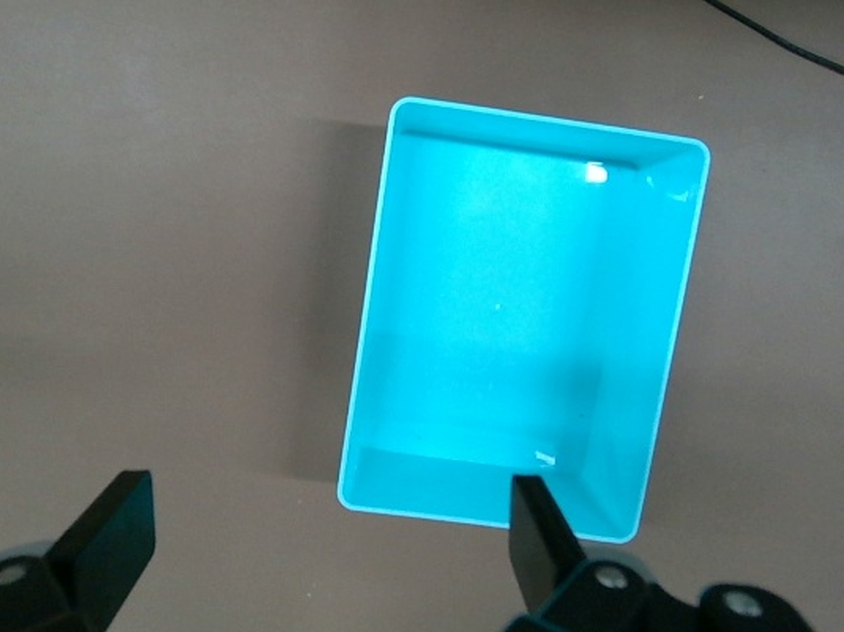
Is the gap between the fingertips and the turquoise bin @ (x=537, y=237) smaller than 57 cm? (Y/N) Y
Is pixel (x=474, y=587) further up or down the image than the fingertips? down
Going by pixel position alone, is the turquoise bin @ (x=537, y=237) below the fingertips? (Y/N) N
